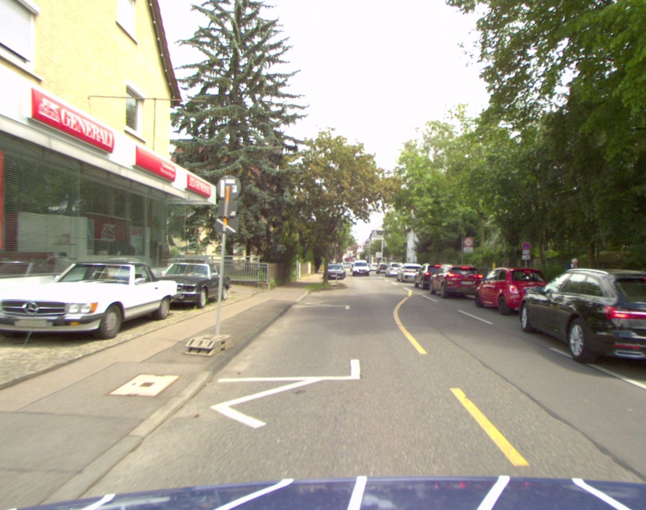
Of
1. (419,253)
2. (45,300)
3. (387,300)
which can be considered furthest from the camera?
(419,253)

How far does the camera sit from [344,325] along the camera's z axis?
10925mm

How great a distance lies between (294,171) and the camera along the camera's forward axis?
22651 mm

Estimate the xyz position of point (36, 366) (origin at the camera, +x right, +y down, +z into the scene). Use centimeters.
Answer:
(-400, 158, 633)

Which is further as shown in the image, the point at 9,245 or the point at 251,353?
the point at 9,245

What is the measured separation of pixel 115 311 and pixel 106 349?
812mm

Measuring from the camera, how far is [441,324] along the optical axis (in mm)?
10742

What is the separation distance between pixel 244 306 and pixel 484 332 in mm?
8220

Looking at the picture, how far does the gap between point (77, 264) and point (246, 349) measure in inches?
198

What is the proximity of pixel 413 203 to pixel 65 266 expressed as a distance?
40.2 metres

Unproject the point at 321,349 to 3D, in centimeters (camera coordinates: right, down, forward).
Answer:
(1, 184, 820)

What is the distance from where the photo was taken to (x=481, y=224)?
1500 inches

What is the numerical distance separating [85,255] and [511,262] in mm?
28326

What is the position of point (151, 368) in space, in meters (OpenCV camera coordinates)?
(-2.48, 1.67, 6.39)

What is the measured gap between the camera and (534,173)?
21695 millimetres

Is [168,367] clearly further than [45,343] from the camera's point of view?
No

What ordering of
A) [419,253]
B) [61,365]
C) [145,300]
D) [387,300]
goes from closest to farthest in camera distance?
[61,365] < [145,300] < [387,300] < [419,253]

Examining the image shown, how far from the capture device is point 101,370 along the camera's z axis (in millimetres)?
6274

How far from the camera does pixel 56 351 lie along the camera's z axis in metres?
7.28

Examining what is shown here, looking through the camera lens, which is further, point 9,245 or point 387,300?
point 387,300

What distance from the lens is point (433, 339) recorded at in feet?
28.7

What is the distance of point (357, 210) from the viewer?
21561 millimetres

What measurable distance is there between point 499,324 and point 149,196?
1178cm
